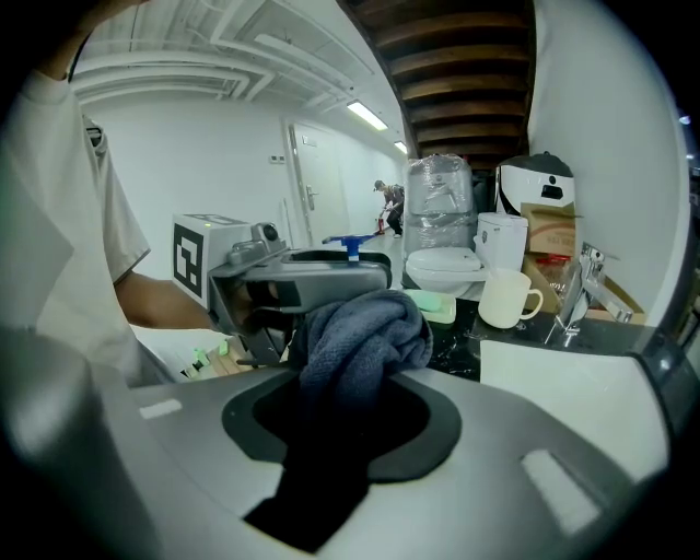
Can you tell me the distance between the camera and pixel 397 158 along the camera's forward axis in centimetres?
410.5

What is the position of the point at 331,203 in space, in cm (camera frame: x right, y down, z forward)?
(-24.0, -110.8, 240.7)

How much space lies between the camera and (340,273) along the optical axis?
0.346 ft

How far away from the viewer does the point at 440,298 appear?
0.346 metres

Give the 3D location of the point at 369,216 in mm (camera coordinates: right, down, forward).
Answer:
(453, -1280, 3372)

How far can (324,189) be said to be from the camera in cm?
223.4

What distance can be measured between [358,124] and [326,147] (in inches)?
48.51

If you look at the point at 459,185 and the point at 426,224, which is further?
the point at 426,224

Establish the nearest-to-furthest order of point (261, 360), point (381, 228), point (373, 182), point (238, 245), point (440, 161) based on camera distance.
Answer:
point (238, 245) → point (261, 360) → point (440, 161) → point (373, 182) → point (381, 228)

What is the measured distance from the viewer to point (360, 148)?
279.8 centimetres

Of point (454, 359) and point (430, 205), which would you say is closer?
point (454, 359)

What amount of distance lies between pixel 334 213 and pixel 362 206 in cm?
91.2

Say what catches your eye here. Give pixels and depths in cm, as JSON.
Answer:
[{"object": "dark blue-grey cloth", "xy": [361, 342], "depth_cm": 8.1}]

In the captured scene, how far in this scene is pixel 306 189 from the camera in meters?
1.966

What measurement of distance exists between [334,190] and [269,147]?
114.4 centimetres

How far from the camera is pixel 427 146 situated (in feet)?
5.250

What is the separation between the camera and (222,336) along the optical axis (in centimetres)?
148.3

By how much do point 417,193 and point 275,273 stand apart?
4.331 feet
